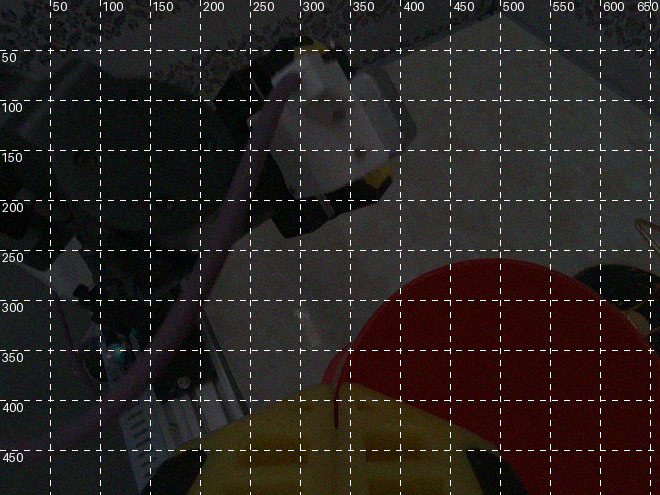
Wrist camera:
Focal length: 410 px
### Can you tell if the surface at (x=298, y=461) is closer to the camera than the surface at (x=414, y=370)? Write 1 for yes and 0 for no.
1

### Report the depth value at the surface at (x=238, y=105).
23.1 centimeters.

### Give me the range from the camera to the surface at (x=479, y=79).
67.5 centimeters.

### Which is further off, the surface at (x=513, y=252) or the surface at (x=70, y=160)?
The surface at (x=513, y=252).

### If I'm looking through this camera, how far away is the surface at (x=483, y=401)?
14.3 centimeters.

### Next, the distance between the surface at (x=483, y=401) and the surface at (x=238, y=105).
19.5 centimeters.

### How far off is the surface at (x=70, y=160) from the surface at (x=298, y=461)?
11.1 centimeters.

